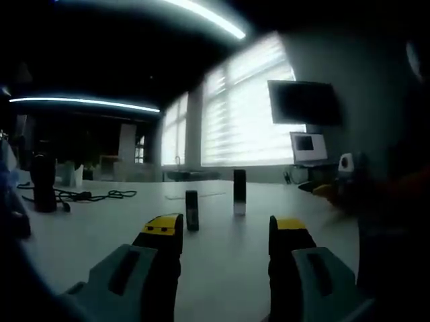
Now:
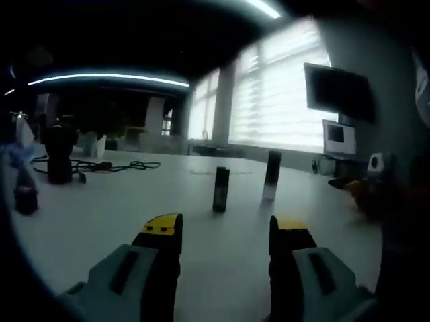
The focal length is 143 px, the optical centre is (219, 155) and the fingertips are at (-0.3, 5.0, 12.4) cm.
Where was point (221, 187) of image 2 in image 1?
[192, 209]
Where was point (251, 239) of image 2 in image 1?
[230, 253]
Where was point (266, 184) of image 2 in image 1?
[235, 201]
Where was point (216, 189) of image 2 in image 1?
[187, 211]
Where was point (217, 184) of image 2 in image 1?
[188, 206]
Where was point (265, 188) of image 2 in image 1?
[234, 204]
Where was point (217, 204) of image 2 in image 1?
[190, 224]
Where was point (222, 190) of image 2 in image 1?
[193, 211]
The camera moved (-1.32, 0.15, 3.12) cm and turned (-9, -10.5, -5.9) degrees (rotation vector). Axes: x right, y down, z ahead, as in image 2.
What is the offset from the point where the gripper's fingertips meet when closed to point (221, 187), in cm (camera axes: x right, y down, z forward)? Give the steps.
Match in image 1: (192, 209)
Lens distortion: small
Corrected for the turn = (192, 209) rotated by (9, 10.5, 5.9) degrees = (215, 182)
Shift in x = 215 - 221 = -6 px, too small to triangulate
Estimated depth ≈ 24.1 cm
Right of the camera = (x - centre x) * depth / focal length = (221 - 219) * 24.1 / 143 = 0.3 cm
Down from the camera = (y - centre y) * depth / focal length = (187 - 155) * 24.1 / 143 = 5.4 cm
Offset = (right, down, depth) - fingertips = (0.3, 5.4, 24.1) - (-0.3, 5.0, 12.4) = (0.6, 0.4, 11.7) cm
Between the fingers? no
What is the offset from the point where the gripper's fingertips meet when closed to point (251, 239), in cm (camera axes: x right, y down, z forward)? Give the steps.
Match in image 1: (230, 253)
Lens distortion: too large to triangulate
Estimated depth ≈ 16.5 cm
Right of the camera ≈ 4.3 cm
Down from the camera ≈ 11.4 cm
Offset = (right, down, depth) - fingertips = (4.3, 11.4, 16.5) - (-0.3, 5.0, 12.4) = (4.6, 6.4, 4.1) cm
Between the fingers? no
